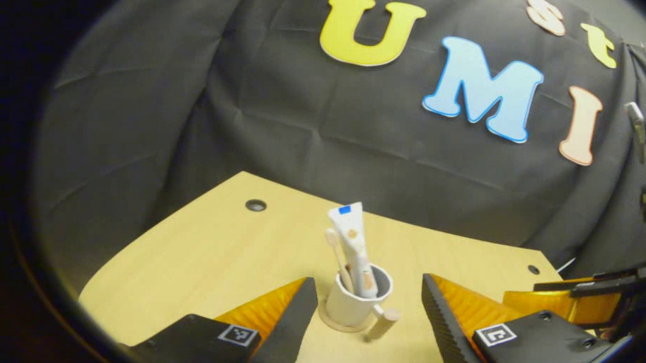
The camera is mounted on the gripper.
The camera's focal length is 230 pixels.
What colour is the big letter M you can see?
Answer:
The letter M is light blue.
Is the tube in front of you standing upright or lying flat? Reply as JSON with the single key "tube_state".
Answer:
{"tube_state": "upright"}
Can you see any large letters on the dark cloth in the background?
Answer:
Yes, several letters.
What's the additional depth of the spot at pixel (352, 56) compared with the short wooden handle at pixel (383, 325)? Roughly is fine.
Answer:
About 47 centimetres.
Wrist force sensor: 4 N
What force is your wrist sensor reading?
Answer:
4 N
